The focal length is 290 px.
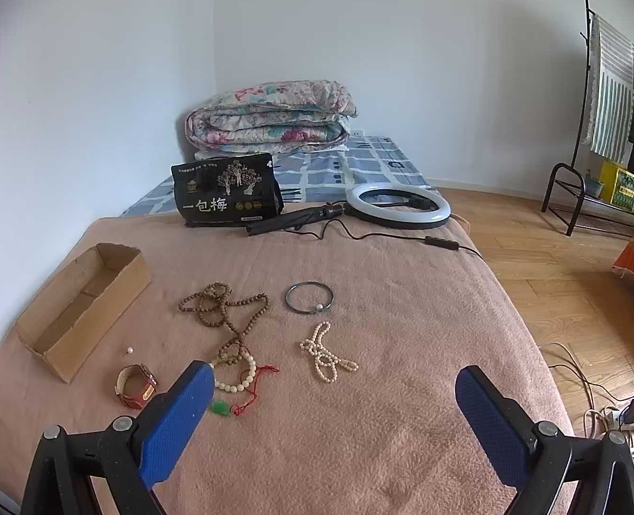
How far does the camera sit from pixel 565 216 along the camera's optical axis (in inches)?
55.86

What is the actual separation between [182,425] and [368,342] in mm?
296

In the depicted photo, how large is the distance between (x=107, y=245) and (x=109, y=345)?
22.2cm

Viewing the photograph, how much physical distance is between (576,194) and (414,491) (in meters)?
1.803

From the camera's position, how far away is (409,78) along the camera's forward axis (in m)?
1.386

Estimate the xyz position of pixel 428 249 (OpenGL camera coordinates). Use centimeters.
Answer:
(21.1, 1.8, -52.5)

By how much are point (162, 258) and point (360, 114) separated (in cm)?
141.0

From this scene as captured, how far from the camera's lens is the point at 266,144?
1197 mm

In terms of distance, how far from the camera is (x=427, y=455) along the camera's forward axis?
22.0 centimetres

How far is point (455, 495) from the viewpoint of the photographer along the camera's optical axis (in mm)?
179

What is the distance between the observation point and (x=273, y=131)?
3.838 feet

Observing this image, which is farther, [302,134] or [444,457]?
[302,134]

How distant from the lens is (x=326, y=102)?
1.056 meters

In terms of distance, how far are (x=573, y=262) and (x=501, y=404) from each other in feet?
5.048

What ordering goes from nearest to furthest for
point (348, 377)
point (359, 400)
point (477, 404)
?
point (477, 404) < point (359, 400) < point (348, 377)

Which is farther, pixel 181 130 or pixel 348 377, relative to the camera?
pixel 181 130

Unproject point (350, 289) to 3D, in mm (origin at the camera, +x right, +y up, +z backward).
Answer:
(51, -47, -435)

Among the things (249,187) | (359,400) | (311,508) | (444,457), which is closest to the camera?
(311,508)

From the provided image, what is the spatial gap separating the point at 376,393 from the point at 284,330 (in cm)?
14.3

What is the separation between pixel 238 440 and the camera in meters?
0.244

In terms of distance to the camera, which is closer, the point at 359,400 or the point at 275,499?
the point at 275,499

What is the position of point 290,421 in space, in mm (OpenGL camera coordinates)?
(-29, -166, -263)

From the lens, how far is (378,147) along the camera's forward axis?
1.332m
